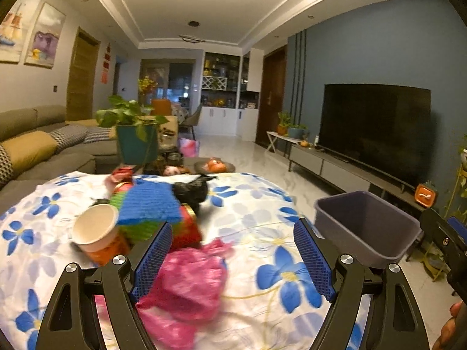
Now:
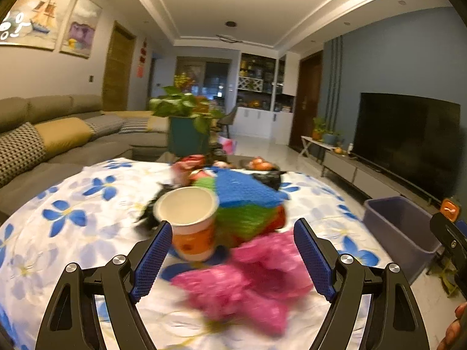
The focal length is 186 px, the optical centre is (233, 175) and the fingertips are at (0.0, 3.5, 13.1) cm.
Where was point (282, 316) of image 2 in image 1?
[188, 337]
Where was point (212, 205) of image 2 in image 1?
[111, 224]
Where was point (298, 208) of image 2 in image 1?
[229, 216]
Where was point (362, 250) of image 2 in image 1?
[298, 263]
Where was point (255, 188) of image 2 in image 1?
[160, 202]
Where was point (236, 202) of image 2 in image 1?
[133, 219]
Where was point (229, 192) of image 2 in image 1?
[130, 209]
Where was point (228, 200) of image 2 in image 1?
[126, 218]
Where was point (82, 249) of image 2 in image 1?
[30, 265]
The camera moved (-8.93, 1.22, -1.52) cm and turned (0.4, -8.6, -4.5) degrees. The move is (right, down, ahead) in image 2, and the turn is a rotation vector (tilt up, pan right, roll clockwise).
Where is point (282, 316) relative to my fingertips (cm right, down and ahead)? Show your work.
Match in image 1: (188, 337)
Lens distortion: too large to triangulate
Depth ≈ 14.1 cm
Right of the camera ≈ 4.9 cm
Down from the camera ≈ 14.0 cm
From the fingertips = (right, down, depth) - fingertips = (4.9, 14.0, 14.1) - (0.0, 3.5, 13.1) = (4.9, 10.5, 1.0) cm
Between the fingers? no
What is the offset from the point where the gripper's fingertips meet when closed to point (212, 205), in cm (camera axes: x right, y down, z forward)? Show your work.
Match in image 1: (111, 224)
Lens distortion: too large to triangulate
Depth ≈ 20.3 cm
Right of the camera = (x - centre x) * depth / focal length = (212 - 233) * 20.3 / 186 = -2.3 cm
Down from the camera = (y - centre y) * depth / focal length = (205 - 175) * 20.3 / 186 = 3.3 cm
From the fingertips = (right, down, depth) - fingertips = (-2.3, 3.3, 20.3) - (0.0, 3.5, 13.1) = (-2.3, -0.2, 7.2) cm
Between the fingers? no
